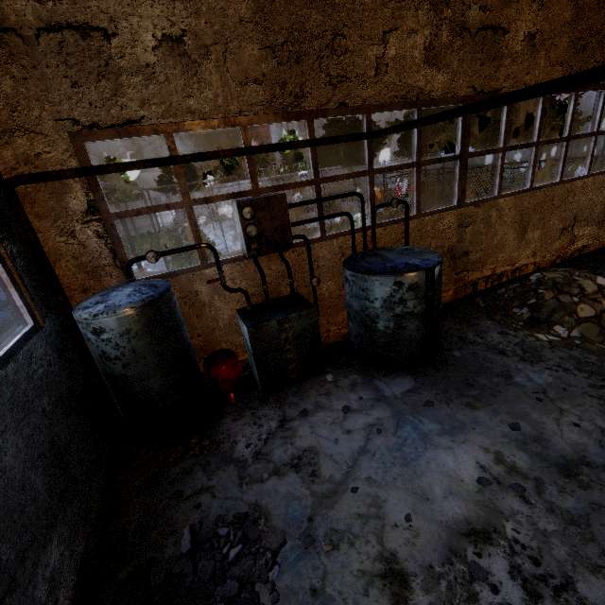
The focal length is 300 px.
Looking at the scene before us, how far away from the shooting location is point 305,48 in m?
5.35

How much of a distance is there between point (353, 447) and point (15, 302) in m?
5.18

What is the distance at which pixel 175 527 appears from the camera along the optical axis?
159 inches

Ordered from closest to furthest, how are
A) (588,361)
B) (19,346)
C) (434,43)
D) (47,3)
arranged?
(19,346)
(47,3)
(588,361)
(434,43)

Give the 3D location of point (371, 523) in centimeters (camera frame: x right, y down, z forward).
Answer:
(85, 274, 375)

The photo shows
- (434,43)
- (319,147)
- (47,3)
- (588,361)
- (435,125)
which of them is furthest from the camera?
(319,147)

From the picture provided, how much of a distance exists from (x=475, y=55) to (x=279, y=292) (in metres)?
6.78

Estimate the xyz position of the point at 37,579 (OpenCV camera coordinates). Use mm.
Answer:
(-2500, 2615, 2852)

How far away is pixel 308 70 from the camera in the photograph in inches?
216

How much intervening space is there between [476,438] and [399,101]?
6.53 meters

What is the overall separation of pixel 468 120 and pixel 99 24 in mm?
7398

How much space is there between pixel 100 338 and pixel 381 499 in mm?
4462

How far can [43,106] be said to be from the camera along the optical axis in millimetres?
4312

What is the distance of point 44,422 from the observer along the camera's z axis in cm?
366

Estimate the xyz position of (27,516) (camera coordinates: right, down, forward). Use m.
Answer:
(-2.69, 2.10, 2.97)

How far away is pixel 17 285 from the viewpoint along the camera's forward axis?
4023mm

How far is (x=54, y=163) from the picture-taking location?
455 cm

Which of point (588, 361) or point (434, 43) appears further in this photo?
point (434, 43)

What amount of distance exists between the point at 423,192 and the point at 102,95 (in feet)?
67.3

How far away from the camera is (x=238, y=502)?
13.9 feet

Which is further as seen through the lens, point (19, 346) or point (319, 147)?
point (319, 147)

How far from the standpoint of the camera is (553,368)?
227 inches

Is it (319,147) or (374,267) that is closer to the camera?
(374,267)
